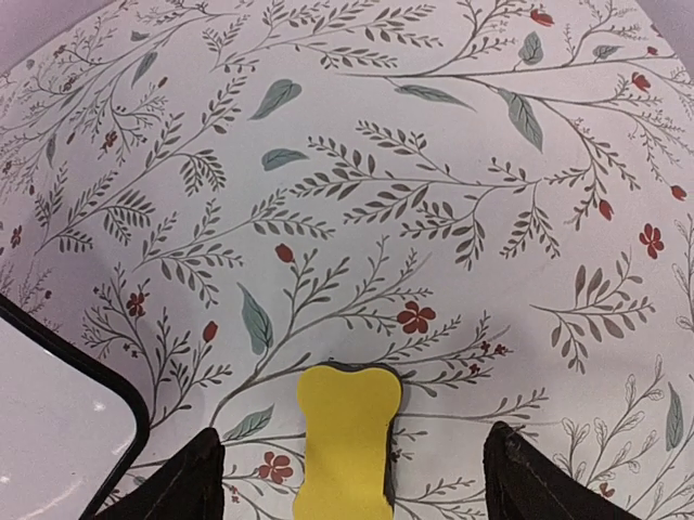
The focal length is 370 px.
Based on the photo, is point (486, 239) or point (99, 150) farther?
point (99, 150)

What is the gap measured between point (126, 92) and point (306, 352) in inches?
8.30

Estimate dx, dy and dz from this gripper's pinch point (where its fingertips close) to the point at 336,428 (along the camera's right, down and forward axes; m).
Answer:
(-0.006, 0.011, 0.033)

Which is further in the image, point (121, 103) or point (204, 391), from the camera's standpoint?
point (121, 103)

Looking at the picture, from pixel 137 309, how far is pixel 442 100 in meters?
0.19

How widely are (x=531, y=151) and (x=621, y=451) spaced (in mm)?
150

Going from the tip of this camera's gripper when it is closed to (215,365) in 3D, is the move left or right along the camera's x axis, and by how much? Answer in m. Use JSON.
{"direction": "left", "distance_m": 0.062}

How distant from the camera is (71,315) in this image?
17.2 cm

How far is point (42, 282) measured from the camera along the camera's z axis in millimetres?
180

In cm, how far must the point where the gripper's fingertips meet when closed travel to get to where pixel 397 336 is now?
6.2

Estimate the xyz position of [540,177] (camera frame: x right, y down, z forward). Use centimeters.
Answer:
(9.0, -3.8, 15.5)

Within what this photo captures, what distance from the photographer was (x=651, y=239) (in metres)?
0.14

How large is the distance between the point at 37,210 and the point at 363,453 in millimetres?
258

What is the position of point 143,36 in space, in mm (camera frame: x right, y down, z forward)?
(-158, -170, 218)

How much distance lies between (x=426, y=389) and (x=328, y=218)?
3.35 inches

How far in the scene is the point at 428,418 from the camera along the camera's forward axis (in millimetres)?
139

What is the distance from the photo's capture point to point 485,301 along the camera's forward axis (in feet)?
0.48

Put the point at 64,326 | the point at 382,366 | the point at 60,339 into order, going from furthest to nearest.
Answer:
the point at 64,326
the point at 382,366
the point at 60,339

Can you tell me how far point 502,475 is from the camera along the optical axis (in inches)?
3.02

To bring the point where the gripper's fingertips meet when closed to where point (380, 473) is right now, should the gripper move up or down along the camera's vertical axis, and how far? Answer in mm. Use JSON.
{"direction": "down", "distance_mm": 27}

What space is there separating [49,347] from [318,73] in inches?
7.11

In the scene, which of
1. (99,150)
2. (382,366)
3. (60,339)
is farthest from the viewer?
(99,150)

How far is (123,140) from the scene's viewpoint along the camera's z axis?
0.19 meters

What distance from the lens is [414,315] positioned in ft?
0.49

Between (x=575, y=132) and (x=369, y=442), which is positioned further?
(x=575, y=132)

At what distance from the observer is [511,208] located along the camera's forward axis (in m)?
0.15

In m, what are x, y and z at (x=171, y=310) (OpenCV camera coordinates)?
(-0.086, 0.025, 0.164)
